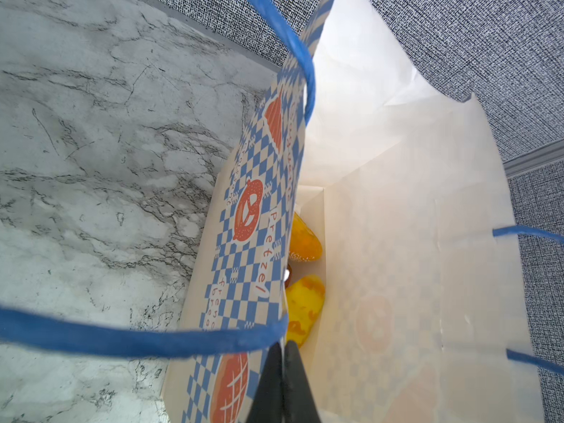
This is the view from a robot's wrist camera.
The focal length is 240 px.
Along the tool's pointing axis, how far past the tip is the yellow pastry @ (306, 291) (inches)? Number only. 6.2
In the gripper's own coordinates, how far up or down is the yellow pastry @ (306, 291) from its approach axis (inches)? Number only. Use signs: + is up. -4.5
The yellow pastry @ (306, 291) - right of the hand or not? yes
